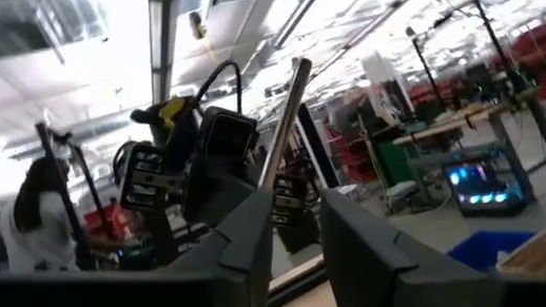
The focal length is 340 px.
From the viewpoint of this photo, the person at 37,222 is 2.1 m away.
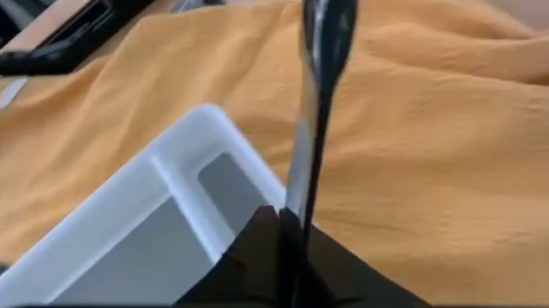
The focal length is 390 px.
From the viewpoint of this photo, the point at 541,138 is 0.2 m away.
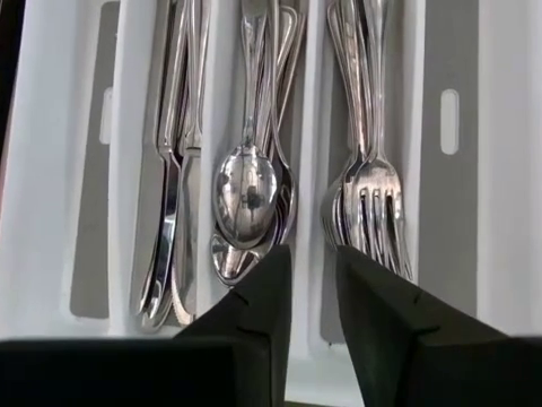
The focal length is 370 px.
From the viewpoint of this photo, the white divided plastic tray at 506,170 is 0.2 m away.
